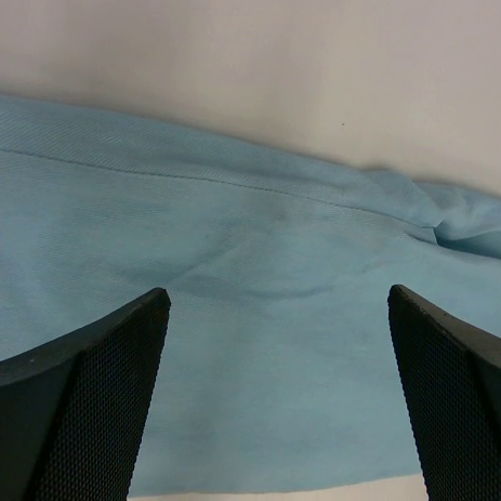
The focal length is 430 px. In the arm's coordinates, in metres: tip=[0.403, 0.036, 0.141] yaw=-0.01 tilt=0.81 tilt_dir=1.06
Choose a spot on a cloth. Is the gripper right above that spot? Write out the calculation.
Cloth: at (67, 209)
Spot straight below the gripper: (185, 240)
Gap right in the picture ≈ -0.062 m
Gap up in the picture ≈ 0.022 m
Picture right, in the arm's axes = (cos(yaw), sin(yaw)) = (cos(-0.01), sin(-0.01)) = (1.000, -0.010)
Picture up, in the arm's axes = (-sin(yaw), cos(yaw)) = (0.010, 1.000)
Move = gap right × picture right + gap up × picture up = -0.062 × (1.000, -0.010) + 0.022 × (0.010, 1.000) = (-0.062, 0.023) m
New position = tip + move = (0.403, 0.036) + (-0.062, 0.023) = (0.341, 0.059) m
Length of the move = √((-0.062)² + 0.023²) = 0.066 m
Lined up (within 0.02 m)? 0.066 ≥ 0.02, so no
